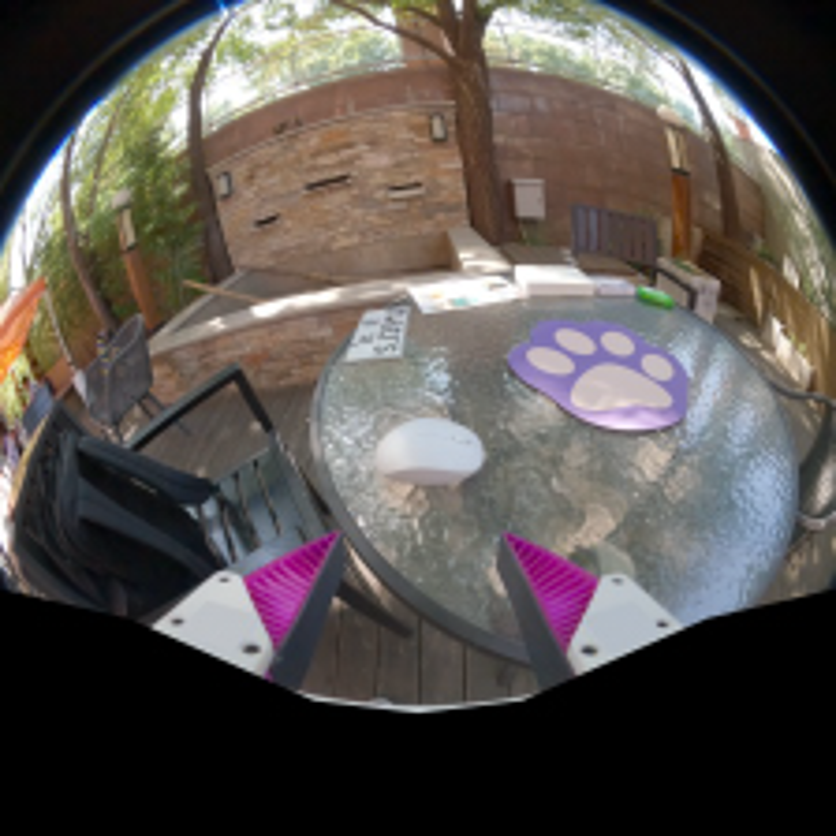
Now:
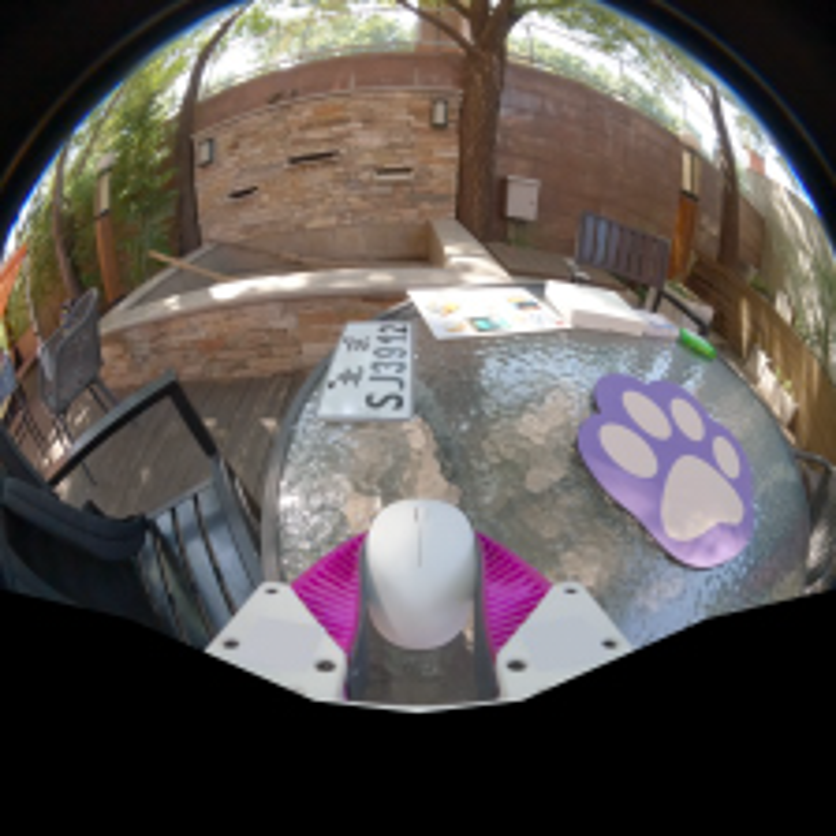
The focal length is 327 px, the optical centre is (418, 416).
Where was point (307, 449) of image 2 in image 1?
[339, 376]
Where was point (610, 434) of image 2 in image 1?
[536, 353]
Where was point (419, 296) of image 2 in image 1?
[417, 289]
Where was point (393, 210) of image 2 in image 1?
[411, 224]
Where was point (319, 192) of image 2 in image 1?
[338, 214]
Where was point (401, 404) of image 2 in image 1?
[395, 349]
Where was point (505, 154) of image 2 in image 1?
[507, 158]
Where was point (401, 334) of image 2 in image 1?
[400, 313]
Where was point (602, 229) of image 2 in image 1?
[593, 217]
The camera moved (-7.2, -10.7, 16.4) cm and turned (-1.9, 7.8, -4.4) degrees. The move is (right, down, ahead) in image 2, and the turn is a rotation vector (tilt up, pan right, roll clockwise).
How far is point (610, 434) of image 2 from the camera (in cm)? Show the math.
In image 1: (536, 353)
Lens distortion: too large to triangulate
Depth by eye ≈ 27.1 cm
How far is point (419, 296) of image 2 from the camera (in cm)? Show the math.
In image 1: (417, 289)
Lens distortion: small
Corrected for the turn = (417, 289) rotated by (1.9, -7.8, 4.4) degrees = (382, 274)
Disparity in x = 382 − 419 = -37 px
Pixels from centre = 382 − 418 = -36 px
Depth = (focal length × move right − pixels from centre × move ahead) / disparity = (327 × (-7.2) − (-36) × 16.4) / (-37) = (-2354.4 − (-590.4)) / (-37) = -1764 / (-37) = 47.7 cm
